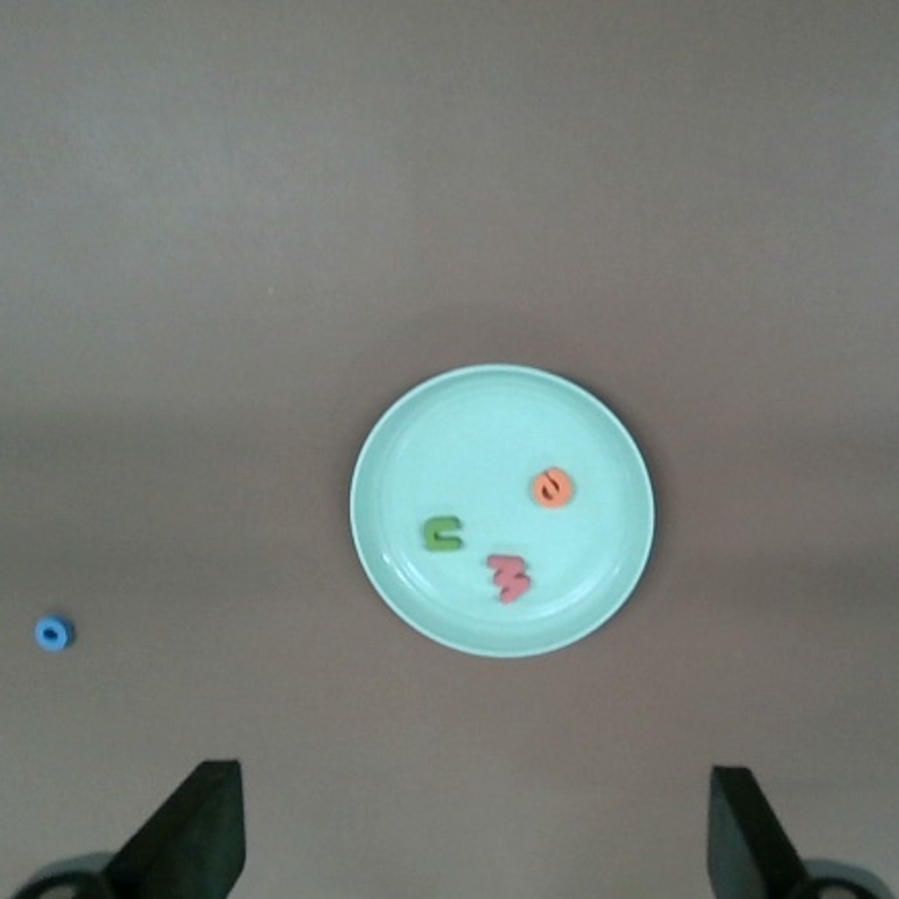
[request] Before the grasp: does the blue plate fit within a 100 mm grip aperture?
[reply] No.
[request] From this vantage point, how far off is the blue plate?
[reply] 528 mm.
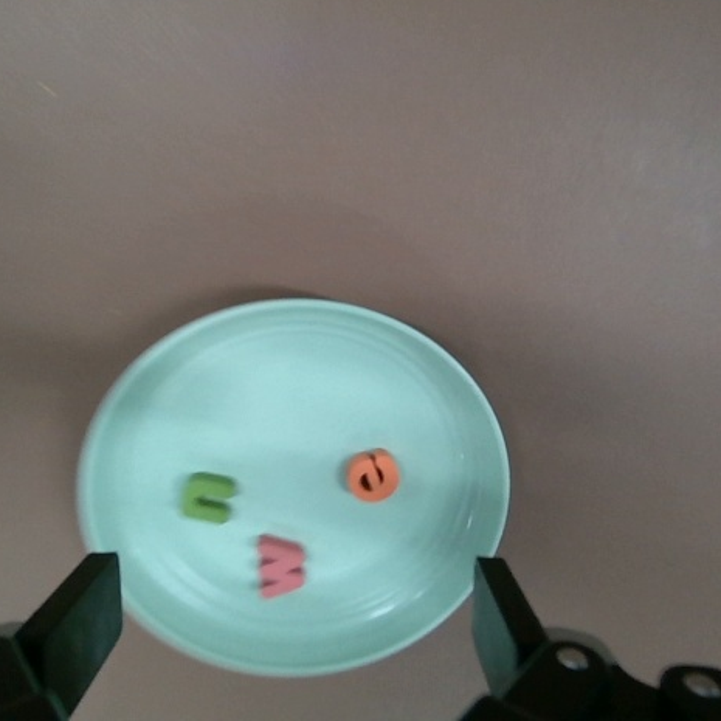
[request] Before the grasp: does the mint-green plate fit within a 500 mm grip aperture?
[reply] Yes.
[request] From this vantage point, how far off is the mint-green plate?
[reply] 285 mm.
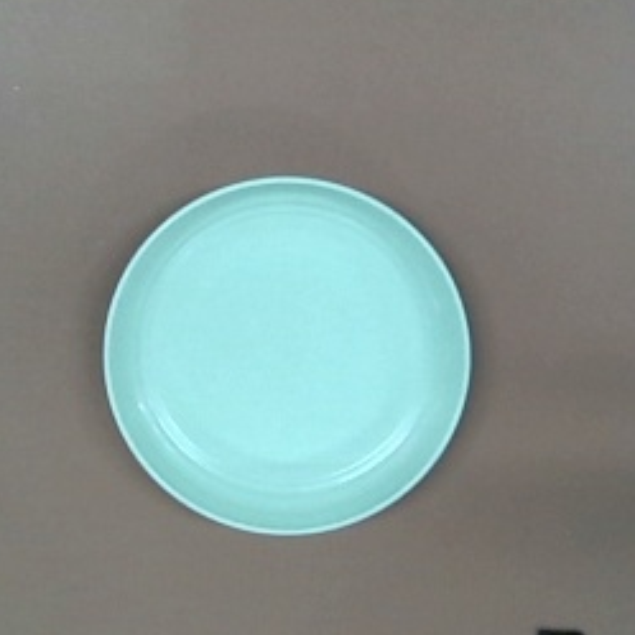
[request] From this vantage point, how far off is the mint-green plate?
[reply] 554 mm.
